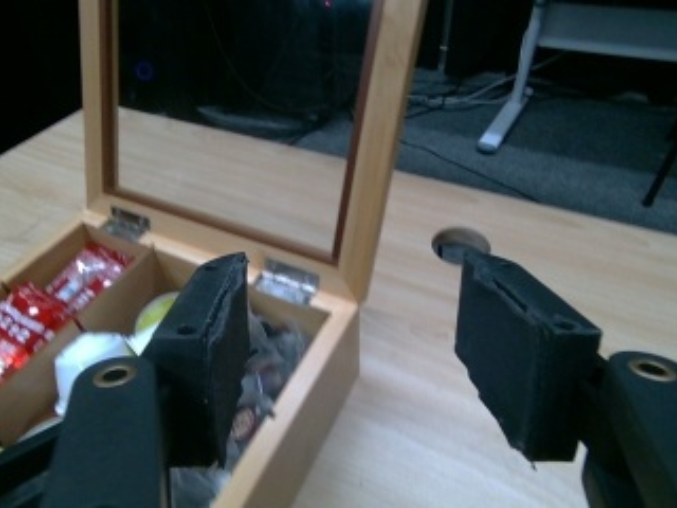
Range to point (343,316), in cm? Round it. 26
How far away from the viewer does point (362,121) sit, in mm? 239
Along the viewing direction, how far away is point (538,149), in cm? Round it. 168
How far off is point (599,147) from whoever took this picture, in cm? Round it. 167
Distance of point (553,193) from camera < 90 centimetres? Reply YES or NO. NO.
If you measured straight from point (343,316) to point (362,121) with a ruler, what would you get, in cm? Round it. 11
